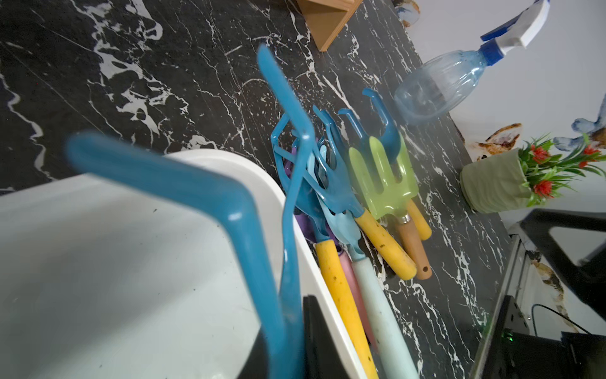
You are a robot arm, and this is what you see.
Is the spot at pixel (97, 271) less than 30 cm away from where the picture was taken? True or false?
true

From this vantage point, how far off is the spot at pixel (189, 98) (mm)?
191 mm

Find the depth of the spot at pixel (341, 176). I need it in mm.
229 mm

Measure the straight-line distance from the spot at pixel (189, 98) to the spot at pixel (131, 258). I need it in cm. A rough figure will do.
13 cm

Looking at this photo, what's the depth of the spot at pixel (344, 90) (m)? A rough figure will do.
0.31 m

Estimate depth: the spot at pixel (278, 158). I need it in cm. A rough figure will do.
21 cm

